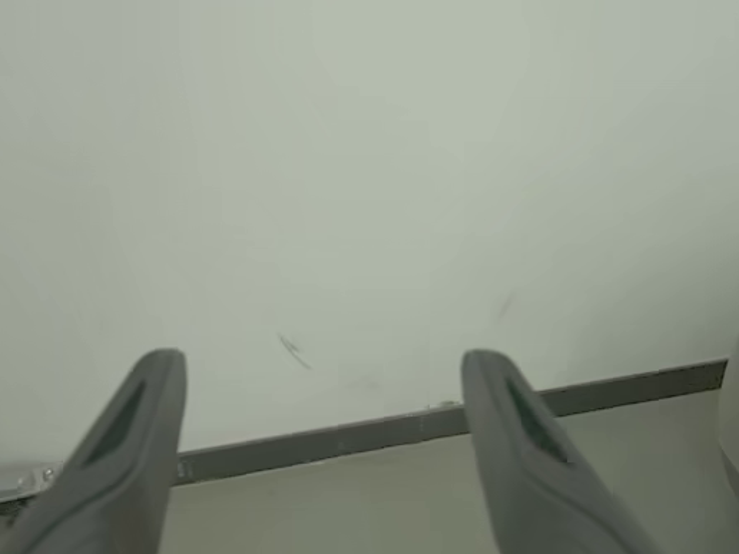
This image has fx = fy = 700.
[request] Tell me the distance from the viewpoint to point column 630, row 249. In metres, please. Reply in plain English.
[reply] In this image, the depth of point column 630, row 249 is roughly 0.882 metres.
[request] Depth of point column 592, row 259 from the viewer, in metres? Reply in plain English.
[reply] The depth at point column 592, row 259 is 0.876 metres.
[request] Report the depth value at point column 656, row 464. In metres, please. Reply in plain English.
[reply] Point column 656, row 464 appears at a camera distance of 0.870 metres.
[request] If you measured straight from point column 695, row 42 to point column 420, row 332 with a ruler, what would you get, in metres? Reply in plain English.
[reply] Going straight from point column 695, row 42 to point column 420, row 332 covers 0.445 metres.
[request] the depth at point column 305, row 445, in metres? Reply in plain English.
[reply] The camera is separated from point column 305, row 445 by 0.893 metres.
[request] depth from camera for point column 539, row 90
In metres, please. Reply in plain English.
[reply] Looking through the camera, point column 539, row 90 is about 0.777 metres away.
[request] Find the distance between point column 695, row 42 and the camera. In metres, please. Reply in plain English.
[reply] Judging by eye, point column 695, row 42 is 0.785 metres from the camera.
